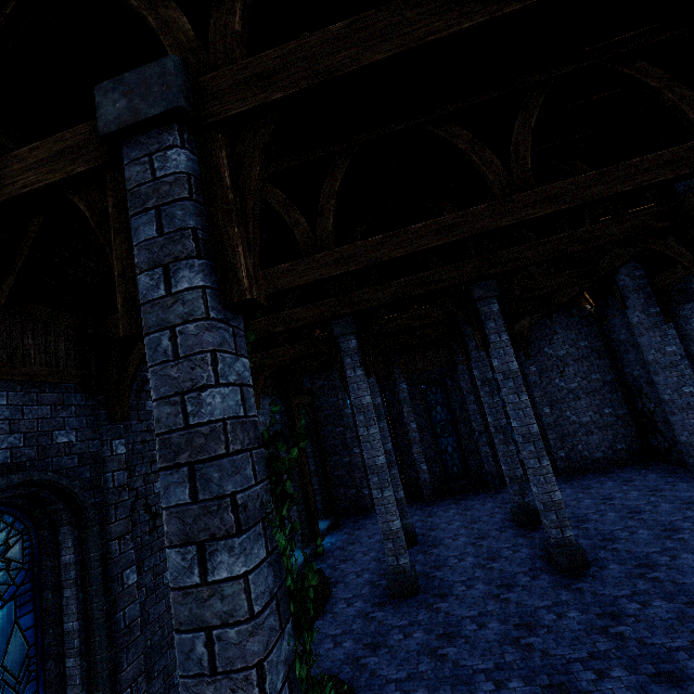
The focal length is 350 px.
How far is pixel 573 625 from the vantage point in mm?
6367

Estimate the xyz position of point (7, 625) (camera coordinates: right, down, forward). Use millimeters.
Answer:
(-4007, 3278, 4090)

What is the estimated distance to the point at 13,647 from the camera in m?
4.10

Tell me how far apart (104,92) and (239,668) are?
3.50 m

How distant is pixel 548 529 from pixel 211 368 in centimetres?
955

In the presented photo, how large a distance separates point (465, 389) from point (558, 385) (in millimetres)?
4112

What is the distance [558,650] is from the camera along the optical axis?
19.3 feet

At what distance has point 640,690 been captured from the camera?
4855mm

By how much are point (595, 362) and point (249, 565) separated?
18311 mm

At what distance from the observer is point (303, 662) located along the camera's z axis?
192 cm

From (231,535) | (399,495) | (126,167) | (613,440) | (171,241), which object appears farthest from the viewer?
(613,440)

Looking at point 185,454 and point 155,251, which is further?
point 155,251

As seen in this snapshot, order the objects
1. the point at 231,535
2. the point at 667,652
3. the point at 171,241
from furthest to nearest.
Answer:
1. the point at 667,652
2. the point at 171,241
3. the point at 231,535

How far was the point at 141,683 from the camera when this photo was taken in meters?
5.02

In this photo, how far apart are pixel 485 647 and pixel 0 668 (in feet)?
23.3

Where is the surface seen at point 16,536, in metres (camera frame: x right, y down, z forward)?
(-4.19, 2.40, 4.40)

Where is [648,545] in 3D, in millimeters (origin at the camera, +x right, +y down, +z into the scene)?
(7296, 4807, 8383)

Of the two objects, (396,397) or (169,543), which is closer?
(169,543)

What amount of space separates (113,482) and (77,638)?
1.89 metres

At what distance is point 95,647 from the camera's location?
441 centimetres

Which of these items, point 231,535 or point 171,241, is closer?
point 231,535

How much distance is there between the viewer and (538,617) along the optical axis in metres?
6.77

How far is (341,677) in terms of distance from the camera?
6379 mm
